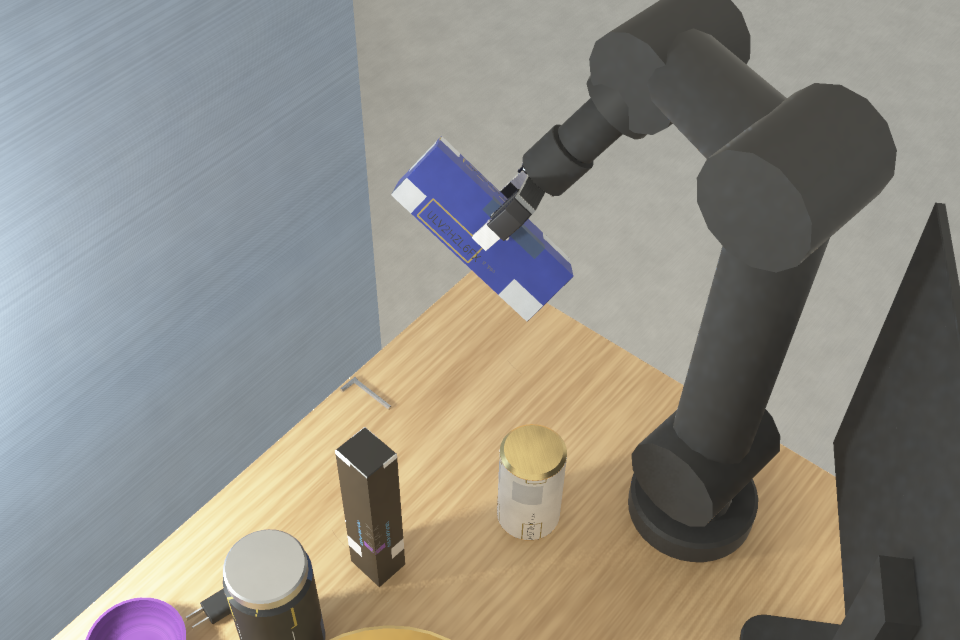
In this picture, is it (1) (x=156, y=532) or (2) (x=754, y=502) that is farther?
(1) (x=156, y=532)

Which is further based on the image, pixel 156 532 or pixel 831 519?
pixel 156 532

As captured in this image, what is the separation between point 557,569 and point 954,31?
227.8 centimetres

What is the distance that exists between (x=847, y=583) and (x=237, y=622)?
556mm

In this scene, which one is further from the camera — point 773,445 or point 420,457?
point 420,457

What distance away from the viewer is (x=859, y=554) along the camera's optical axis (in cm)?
103.4

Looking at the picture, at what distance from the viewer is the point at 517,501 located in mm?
1145

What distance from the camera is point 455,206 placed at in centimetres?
116.3

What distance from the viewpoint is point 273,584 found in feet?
3.270

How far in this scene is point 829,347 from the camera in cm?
223.1

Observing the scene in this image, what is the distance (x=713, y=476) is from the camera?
3.564 ft

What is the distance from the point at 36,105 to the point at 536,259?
49.5cm

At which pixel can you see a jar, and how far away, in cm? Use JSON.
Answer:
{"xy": [272, 588], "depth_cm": 99.4}

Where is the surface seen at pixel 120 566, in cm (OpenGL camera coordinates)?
(-47.5, -32.6, -153.0)

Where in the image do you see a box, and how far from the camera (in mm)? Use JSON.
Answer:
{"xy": [464, 211], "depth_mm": 1164}

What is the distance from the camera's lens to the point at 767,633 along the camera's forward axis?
3.694 ft

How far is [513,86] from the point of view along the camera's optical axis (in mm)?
2743

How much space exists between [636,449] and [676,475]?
49 mm

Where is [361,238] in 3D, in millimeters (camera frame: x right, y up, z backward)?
(-164, 113, -1598)
